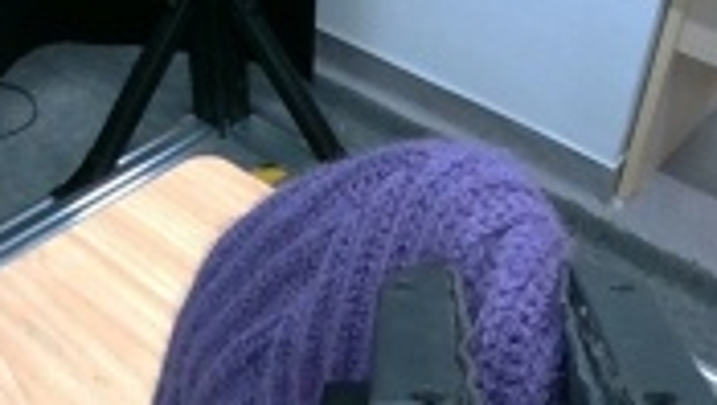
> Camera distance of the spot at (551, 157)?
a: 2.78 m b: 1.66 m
b
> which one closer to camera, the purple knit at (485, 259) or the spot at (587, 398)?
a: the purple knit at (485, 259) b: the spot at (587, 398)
b
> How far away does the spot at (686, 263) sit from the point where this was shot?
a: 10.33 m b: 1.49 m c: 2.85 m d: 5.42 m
b
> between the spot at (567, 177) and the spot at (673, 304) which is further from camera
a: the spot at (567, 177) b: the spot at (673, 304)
a
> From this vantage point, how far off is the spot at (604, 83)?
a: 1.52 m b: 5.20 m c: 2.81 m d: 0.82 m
a
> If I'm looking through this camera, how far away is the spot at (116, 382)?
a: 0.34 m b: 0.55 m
b
